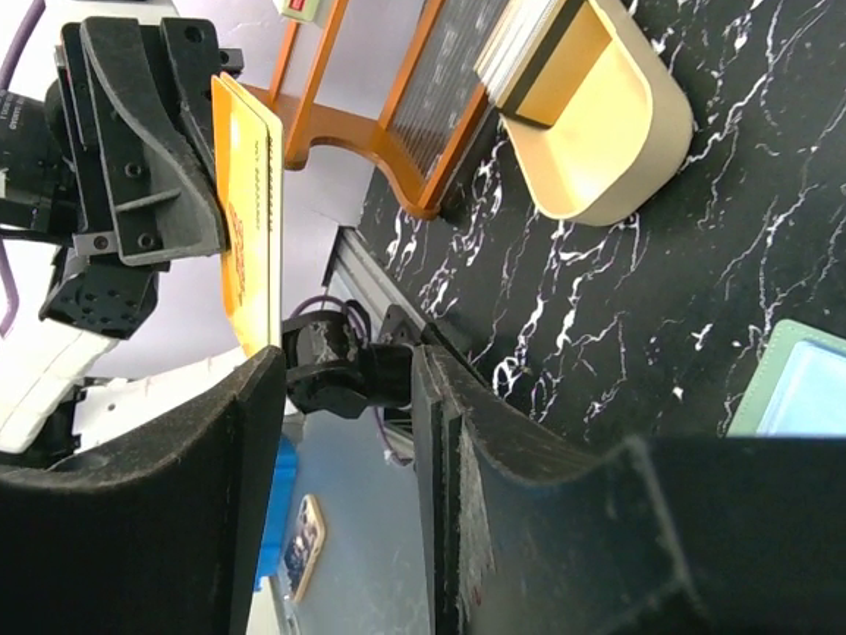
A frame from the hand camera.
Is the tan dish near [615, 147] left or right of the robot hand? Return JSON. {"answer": "right"}
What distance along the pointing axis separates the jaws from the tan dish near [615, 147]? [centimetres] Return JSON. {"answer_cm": 22.9}
